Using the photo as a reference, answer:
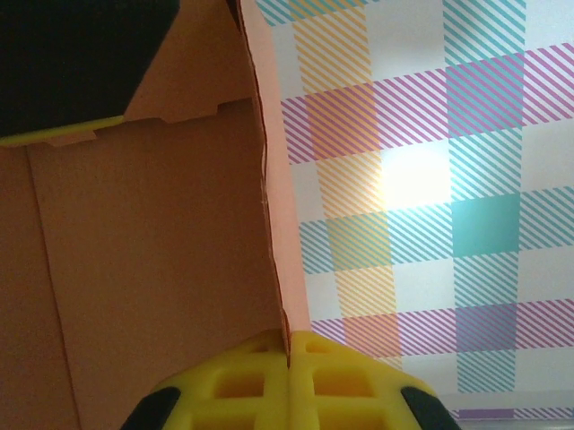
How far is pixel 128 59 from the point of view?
0.199ft

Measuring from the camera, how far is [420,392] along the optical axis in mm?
61

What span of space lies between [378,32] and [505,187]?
0.261m

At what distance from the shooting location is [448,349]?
569mm

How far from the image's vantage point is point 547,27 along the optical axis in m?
0.396

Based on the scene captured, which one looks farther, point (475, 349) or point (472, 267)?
point (475, 349)

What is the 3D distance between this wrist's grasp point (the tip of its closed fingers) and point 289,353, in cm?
1.7

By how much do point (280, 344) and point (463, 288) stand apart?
1.732ft

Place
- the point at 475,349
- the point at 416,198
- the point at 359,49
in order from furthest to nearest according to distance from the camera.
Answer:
the point at 475,349
the point at 416,198
the point at 359,49

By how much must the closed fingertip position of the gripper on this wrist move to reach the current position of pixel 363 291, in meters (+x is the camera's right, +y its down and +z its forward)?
(0.125, 0.083, 0.457)

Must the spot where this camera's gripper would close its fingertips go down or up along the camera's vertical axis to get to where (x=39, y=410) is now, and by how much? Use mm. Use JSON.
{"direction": "down", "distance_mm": 36}

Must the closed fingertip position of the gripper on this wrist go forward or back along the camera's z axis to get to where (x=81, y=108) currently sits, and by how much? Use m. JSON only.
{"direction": "back", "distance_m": 0.025}

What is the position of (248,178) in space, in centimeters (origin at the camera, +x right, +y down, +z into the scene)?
(-1.1, -1.3, 11.9)

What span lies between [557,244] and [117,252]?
1.862 feet

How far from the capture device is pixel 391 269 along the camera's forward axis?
0.531m

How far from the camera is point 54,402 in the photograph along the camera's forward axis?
0.127 m

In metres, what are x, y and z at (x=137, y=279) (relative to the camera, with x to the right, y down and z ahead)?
(-0.052, 0.023, 0.125)

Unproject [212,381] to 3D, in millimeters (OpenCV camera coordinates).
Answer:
(-14, 33, 69)

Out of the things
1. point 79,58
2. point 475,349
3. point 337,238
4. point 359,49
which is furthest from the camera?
point 475,349

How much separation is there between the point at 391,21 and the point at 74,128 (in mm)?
437

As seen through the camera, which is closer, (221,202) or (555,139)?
(221,202)

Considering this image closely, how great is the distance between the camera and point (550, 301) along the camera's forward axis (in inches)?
20.29

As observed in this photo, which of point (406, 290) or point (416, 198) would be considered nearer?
point (416, 198)

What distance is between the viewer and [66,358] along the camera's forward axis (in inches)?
4.98

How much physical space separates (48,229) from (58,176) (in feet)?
0.064

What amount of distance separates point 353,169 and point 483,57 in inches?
7.91

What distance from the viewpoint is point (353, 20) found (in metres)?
0.418
